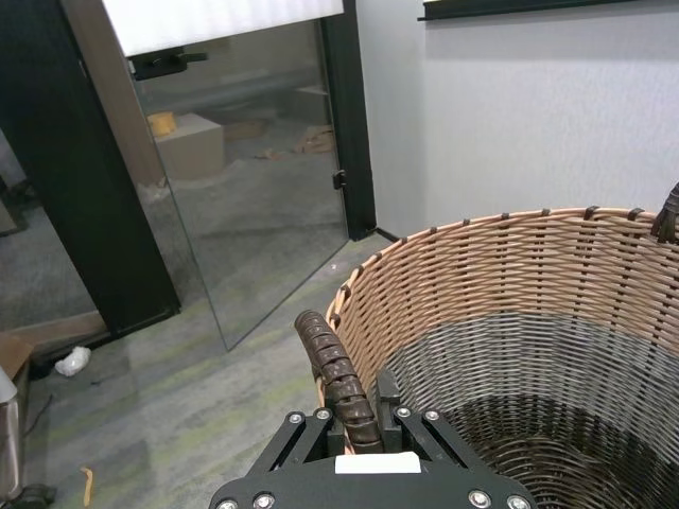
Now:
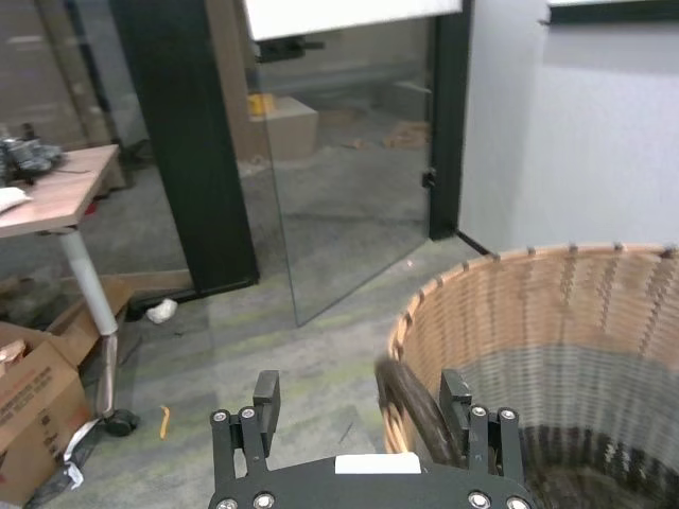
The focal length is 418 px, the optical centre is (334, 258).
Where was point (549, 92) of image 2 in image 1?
[438, 86]
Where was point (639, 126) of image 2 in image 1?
[520, 110]
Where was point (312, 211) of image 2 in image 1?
[226, 228]
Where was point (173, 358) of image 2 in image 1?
[92, 411]
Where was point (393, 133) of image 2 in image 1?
[297, 139]
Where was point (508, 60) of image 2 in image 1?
[397, 59]
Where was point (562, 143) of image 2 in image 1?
[458, 132]
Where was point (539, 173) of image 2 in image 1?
[441, 163]
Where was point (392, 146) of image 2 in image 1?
[299, 153]
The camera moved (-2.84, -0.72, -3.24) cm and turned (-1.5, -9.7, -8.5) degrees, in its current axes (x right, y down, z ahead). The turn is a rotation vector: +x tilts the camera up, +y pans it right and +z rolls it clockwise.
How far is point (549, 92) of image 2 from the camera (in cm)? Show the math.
Match in image 1: (438, 86)
Lens distortion: small
Without the rotation = (438, 86) rotated by (1.5, 9.7, 8.5) degrees = (547, 85)
Shift in y = 85 − 92 = -7 px, too small to triangulate
Estimated depth ≈ 142.3 cm
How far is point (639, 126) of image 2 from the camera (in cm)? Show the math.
Match in image 1: (520, 110)
Lens distortion: small
Without the rotation = (520, 110) rotated by (1.5, 9.7, 8.5) degrees = (639, 120)
Shift in y = 120 − 126 = -6 px, too small to triangulate
Estimated depth ≈ 117.6 cm
